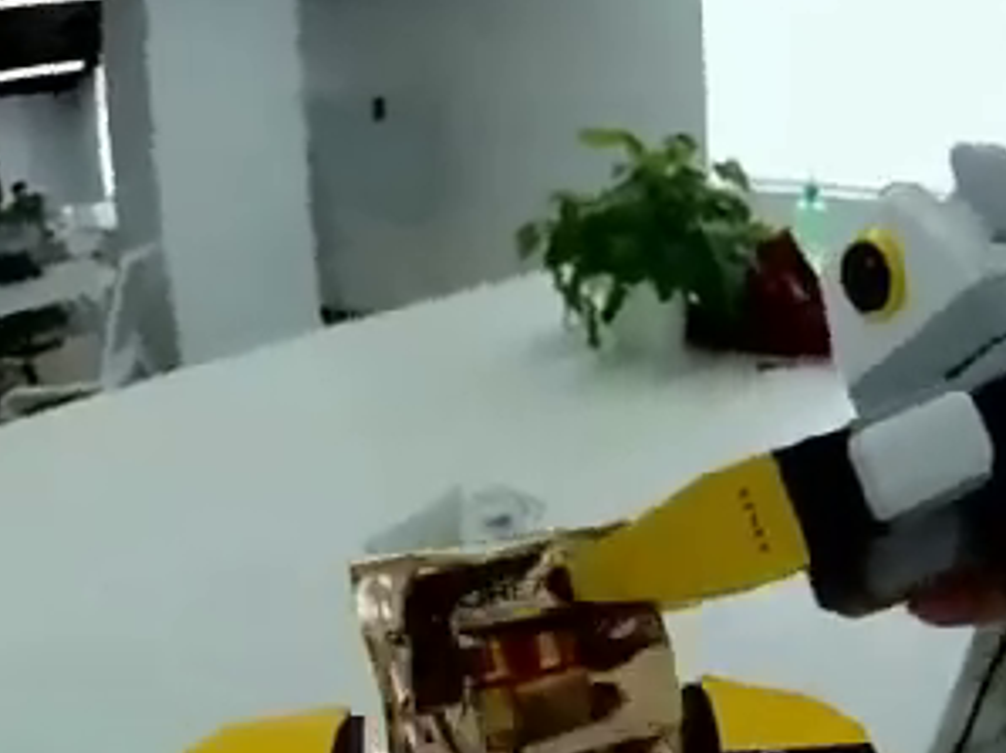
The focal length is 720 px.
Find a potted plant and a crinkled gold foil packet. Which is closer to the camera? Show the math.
Potted plant: pixel (670, 231), depth ≈ 99.3 cm
Crinkled gold foil packet: pixel (535, 704), depth ≈ 12.9 cm
Depths: 12.9 < 99.3
Closer: crinkled gold foil packet
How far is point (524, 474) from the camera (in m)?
0.753
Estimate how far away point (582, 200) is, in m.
1.066
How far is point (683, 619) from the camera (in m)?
0.504
